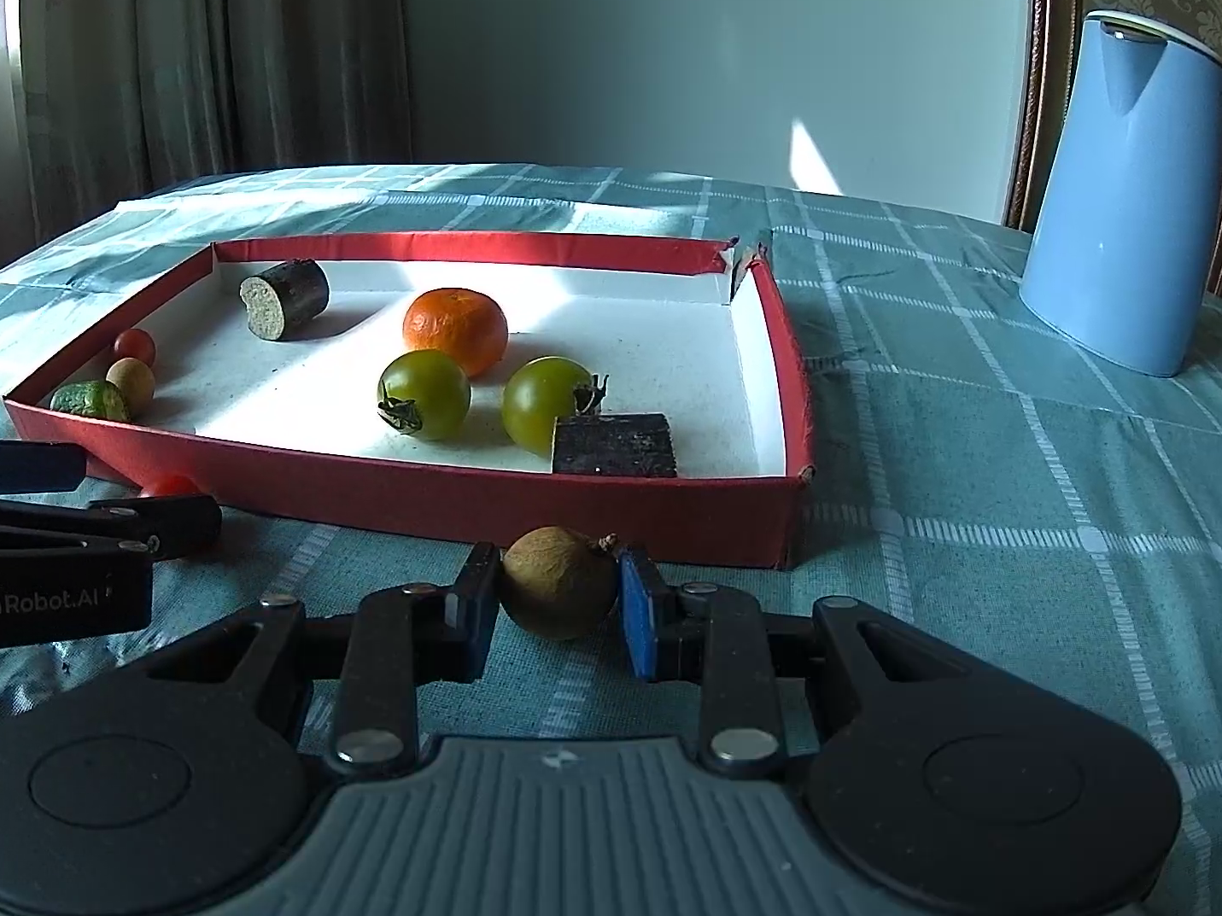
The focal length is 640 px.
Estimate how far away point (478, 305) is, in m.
0.259
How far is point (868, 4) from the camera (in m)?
0.773
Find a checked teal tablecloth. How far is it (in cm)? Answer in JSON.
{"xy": [991, 485], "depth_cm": 20.3}
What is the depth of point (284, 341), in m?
0.299
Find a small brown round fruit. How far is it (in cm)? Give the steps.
Pixel: (556, 577)
Edge pixels: (540, 637), (575, 532)
Size in the image = √((575 - 540)² + (637 - 532)²) = 111 px
Actual size ≈ 2.4 cm
Distance = focal length × actual size / size in the image = 640 × 2.4 / 111 = 13.8 cm
